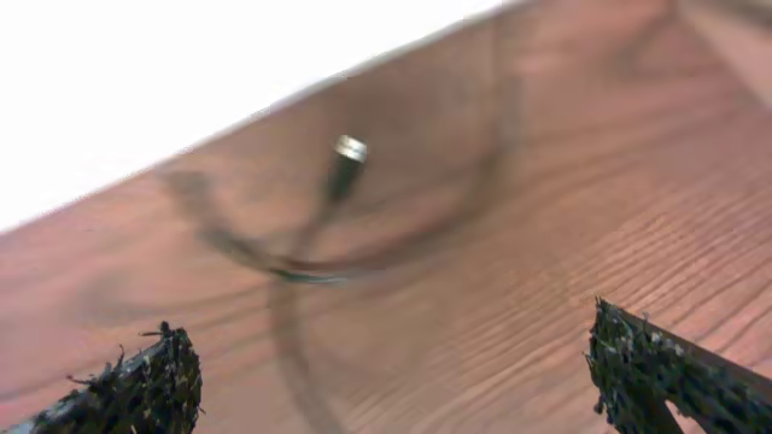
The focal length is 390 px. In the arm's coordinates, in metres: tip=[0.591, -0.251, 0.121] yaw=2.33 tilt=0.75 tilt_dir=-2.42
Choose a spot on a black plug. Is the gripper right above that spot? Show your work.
Black plug: pixel (350, 148)
Going straight down, the gripper lands at: (376, 352)
Gap right in the picture ≈ -0.017 m
Gap up in the picture ≈ 0.117 m
Picture right, in the arm's axes = (cos(yaw), sin(yaw)) = (cos(2.33), sin(2.33)) = (-0.688, 0.725)
Picture up, in the arm's axes = (-sin(yaw), cos(yaw)) = (-0.725, -0.688)
Move = gap right × picture right + gap up × picture up = -0.017 × (-0.688, 0.725) + 0.117 × (-0.725, -0.688) = (-0.073, -0.093) m
Goal = tip + move = (0.591, -0.251) + (-0.073, -0.093) = (0.518, -0.344) m
Distance to move = √((-0.073)² + (-0.093)²) = 0.118 m
Lined up (within 0.02 m)? 0.118 ≥ 0.02, so no
